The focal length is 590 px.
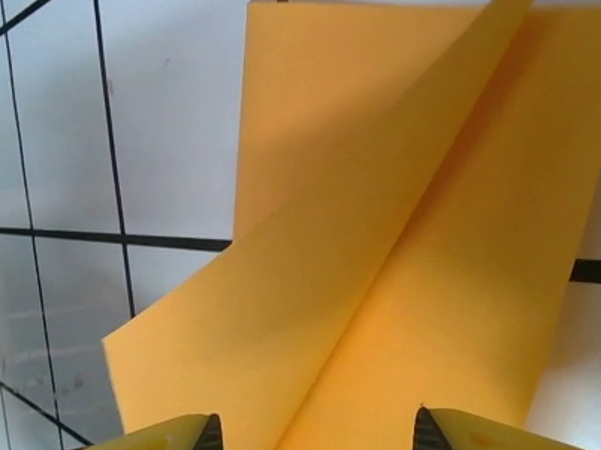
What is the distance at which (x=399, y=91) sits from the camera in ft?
0.400

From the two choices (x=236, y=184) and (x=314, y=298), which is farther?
(x=236, y=184)

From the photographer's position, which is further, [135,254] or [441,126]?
[135,254]

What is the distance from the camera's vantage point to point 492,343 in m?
0.114

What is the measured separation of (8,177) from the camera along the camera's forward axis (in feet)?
1.025

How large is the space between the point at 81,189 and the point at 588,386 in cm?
20.6

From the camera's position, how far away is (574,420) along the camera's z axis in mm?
104

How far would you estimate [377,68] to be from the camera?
0.411 ft

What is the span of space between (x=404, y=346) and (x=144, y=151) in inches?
4.66

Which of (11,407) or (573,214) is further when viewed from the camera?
(11,407)

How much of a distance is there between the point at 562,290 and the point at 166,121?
133 mm

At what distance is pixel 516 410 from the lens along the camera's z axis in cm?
11.3

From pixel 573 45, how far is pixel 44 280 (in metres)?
0.268

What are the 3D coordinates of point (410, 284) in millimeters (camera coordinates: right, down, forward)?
(23, 13, 124)

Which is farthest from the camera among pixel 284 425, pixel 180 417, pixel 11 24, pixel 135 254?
pixel 11 24

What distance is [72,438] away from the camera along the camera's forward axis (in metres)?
0.295

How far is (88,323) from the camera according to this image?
259 mm

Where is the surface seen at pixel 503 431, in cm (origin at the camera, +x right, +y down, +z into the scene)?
(2.8, 2.9, 8.2)

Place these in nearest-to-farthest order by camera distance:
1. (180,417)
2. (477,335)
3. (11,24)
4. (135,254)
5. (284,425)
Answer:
(180,417) < (477,335) < (284,425) < (135,254) < (11,24)

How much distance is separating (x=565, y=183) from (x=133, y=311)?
0.561 feet

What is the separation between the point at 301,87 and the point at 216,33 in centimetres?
3.9

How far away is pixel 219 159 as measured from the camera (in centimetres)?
17.2

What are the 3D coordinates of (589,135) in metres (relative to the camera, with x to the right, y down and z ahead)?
(0.047, -0.015, 0.095)
